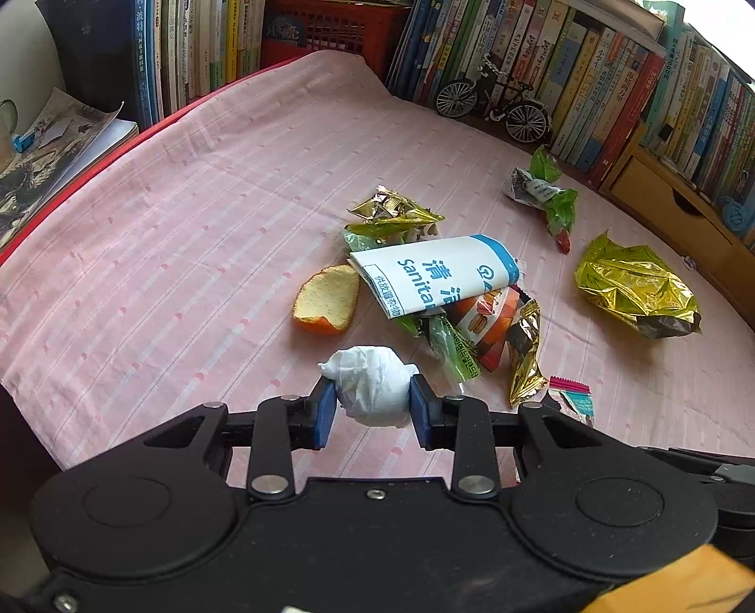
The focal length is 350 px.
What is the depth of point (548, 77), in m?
0.390
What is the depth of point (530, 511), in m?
0.049
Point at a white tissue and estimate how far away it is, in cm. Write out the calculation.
Location: (371, 377)
Endpoints: (367, 425), (368, 346)
Apparent size = √((368 - 367)² + (425 - 346)²) = 79 px
Real size ≈ 3.4 cm
Distance from the camera = focal length × real size / apparent size = 350 × 3.4 / 79 = 15.1 cm
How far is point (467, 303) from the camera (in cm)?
22.8
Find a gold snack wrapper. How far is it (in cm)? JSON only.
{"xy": [627, 282], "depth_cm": 28.2}
